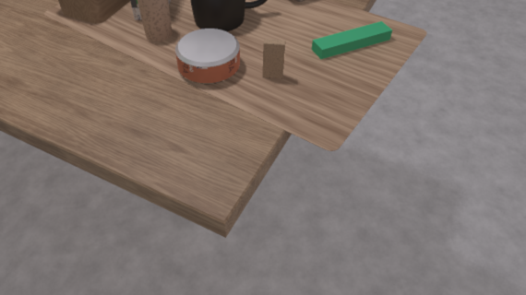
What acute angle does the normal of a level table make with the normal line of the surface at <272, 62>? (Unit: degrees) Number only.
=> 90
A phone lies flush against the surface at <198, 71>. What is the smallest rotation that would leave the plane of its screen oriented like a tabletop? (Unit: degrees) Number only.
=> 89
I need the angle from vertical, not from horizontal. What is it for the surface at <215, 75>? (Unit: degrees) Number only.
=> 0
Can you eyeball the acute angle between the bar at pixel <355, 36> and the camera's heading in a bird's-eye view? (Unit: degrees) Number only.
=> 63
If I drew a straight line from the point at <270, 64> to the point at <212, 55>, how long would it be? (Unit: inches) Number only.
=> 3.0
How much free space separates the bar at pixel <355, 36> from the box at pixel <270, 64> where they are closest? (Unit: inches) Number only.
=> 2.4
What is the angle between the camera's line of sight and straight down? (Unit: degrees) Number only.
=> 42
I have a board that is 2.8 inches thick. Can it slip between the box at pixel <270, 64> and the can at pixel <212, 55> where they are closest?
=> No.
